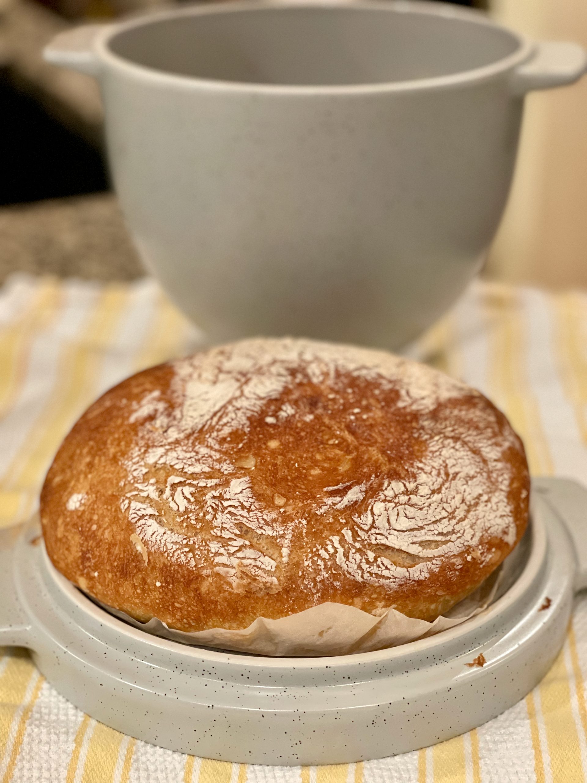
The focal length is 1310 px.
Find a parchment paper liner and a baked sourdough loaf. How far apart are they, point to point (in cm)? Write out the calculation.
Parchment paper liner: at (339, 625), depth ~ 52.1 cm
Baked sourdough loaf: at (283, 488), depth ~ 54.8 cm
Gap across the image ~ 5.7 cm
Depth gap = 54.8 - 52.1 = 2.7 cm
Distance = sqrt(gap across the image**2 + depth gap**2) = sqrt(5.7**2 + 2.7**2) = 6.3 cm
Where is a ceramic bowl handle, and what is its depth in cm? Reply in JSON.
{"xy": [76, 49], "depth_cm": 76.6}
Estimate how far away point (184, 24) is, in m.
0.840
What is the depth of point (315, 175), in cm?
70.1
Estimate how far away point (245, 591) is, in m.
0.525
